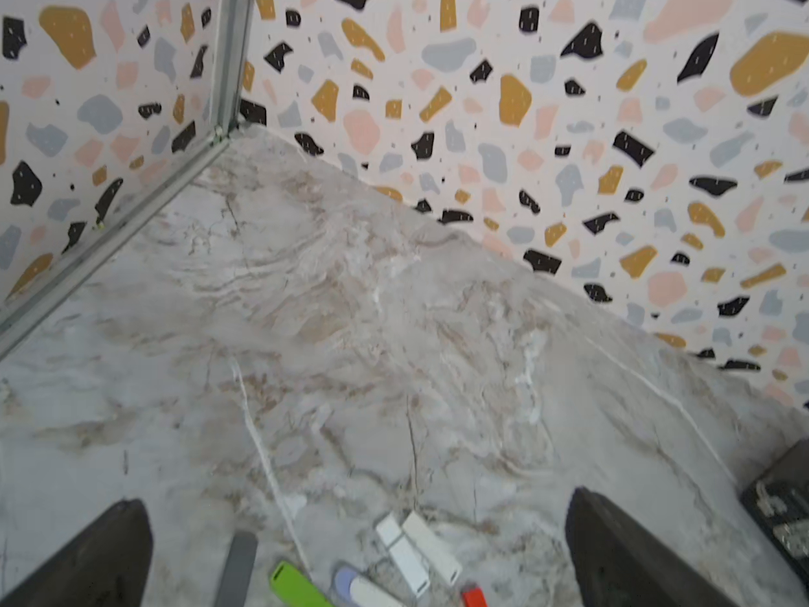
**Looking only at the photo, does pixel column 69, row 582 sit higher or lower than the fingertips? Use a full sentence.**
In the photo, pixel column 69, row 582 appears lower than the fingertips.

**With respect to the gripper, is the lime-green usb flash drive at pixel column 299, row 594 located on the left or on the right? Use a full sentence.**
To center on the lime-green usb flash drive at pixel column 299, row 594, the arm must translate left.

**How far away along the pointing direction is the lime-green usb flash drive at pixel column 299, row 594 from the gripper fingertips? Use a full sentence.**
The approach depth from the fingertips to the lime-green usb flash drive at pixel column 299, row 594 is about 11.3cm.

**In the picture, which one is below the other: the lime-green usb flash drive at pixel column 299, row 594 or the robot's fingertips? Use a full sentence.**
In the picture, the lime-green usb flash drive at pixel column 299, row 594 is below the robot's fingertips.

